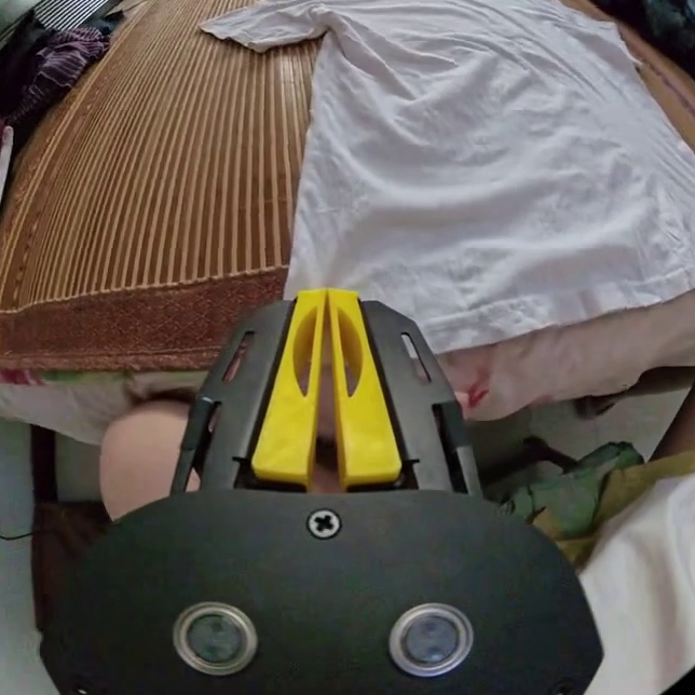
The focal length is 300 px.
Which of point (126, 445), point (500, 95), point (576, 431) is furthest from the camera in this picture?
point (576, 431)

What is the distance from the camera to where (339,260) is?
233 millimetres

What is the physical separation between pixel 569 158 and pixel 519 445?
2.937 ft

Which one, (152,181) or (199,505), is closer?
(199,505)

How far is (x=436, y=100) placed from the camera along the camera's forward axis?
260 millimetres

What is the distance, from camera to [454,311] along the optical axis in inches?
8.85

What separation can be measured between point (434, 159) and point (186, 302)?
26.2 cm

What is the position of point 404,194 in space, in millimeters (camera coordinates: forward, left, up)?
(241, -51, 131)

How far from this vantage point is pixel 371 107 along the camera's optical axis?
25.7cm

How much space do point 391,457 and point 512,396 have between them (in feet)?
0.78

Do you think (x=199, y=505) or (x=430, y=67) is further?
(x=430, y=67)

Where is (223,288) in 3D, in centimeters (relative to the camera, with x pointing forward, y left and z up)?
(23.2, 10.1, 4.6)

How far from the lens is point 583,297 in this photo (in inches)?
8.53

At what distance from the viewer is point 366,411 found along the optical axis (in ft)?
0.27

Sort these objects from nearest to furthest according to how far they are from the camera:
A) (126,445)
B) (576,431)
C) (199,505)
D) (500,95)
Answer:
(199,505) → (126,445) → (500,95) → (576,431)

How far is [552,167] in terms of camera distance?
241 mm

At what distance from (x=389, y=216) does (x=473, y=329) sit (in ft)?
0.37

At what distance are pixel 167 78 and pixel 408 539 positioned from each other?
1.924 ft

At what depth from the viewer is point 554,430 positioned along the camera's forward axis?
0.90m

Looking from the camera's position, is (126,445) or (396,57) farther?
(396,57)

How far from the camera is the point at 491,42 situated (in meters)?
0.28

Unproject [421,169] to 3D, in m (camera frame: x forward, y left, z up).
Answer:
(0.246, -0.071, 0.160)

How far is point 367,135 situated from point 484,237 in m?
0.15
